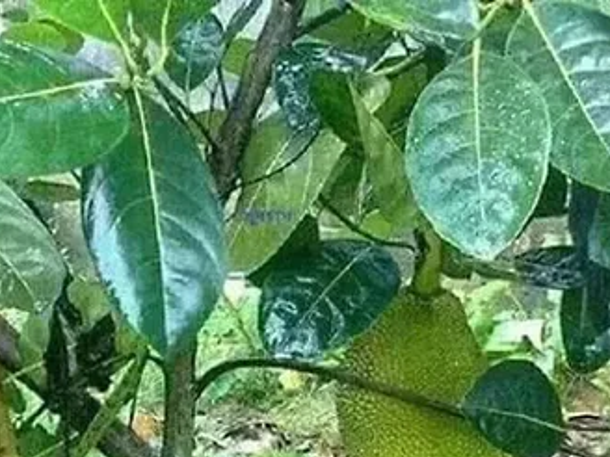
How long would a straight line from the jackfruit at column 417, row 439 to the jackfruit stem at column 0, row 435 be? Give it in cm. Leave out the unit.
41.7
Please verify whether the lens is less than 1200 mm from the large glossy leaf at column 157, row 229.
no
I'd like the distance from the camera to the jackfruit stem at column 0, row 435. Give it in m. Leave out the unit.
2.205
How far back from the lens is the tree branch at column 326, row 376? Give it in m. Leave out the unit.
2.327
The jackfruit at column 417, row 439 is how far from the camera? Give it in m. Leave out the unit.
2.318
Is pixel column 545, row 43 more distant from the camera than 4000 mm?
no
